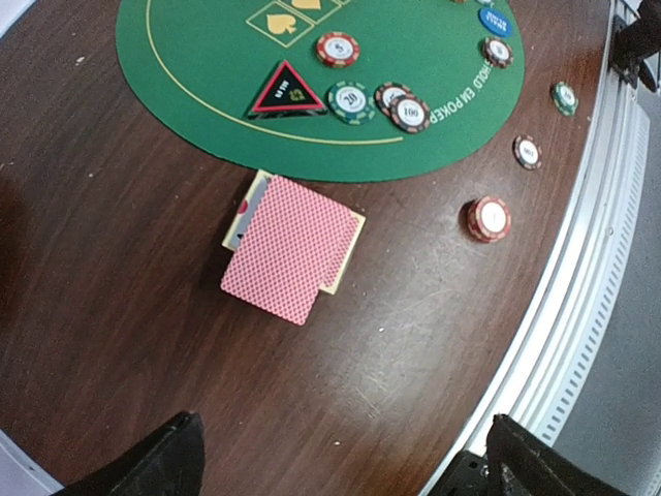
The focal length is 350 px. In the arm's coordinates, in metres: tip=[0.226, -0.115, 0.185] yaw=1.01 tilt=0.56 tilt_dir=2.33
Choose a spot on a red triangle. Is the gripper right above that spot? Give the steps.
Red triangle: at (285, 71)
Where the gripper would land: (308, 350)
Offset right in the picture ≈ -0.028 m
Offset up in the picture ≈ 0.238 m
Picture right, in the arm's axes = (cos(yaw), sin(yaw)) = (cos(1.01), sin(1.01)) = (0.532, 0.847)
Picture up, in the arm's axes = (-sin(yaw), cos(yaw)) = (-0.847, 0.532)
Move = offset right × picture right + offset up × picture up = -0.028 × (0.532, 0.847) + 0.238 × (-0.847, 0.532) = (-0.216, 0.103) m
New position = tip + move = (0.226, -0.115) + (-0.216, 0.103) = (0.010, -0.012) m
Distance to move = √((-0.216)² + 0.103²) = 0.239 m
Lined up (within 0.02 m)? 0.239 ≥ 0.02, so no
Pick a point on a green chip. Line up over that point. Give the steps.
Green chip: at (349, 98)
Where the gripper would land: (308, 350)
Offset right in the picture ≈ 0.031 m
Offset up in the picture ≈ 0.216 m
Picture right, in the arm's axes = (cos(yaw), sin(yaw)) = (cos(1.01), sin(1.01)) = (0.532, 0.847)
Picture up, in the arm's axes = (-sin(yaw), cos(yaw)) = (-0.847, 0.532)
Move = offset right × picture right + offset up × picture up = 0.031 × (0.532, 0.847) + 0.216 × (-0.847, 0.532) = (-0.166, 0.141) m
New position = tip + move = (0.226, -0.115) + (-0.166, 0.141) = (0.060, 0.026) m
Distance to move = √((-0.166)² + 0.141²) = 0.218 m
Lined up already (within 0.02 m)? 0.218 ≥ 0.02, so no
